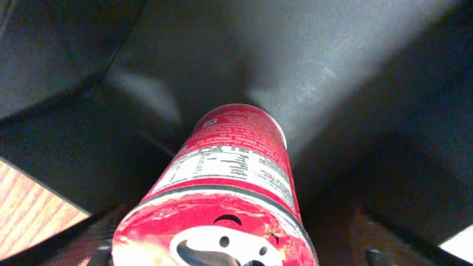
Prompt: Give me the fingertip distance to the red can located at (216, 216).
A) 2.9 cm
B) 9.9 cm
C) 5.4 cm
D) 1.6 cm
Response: A

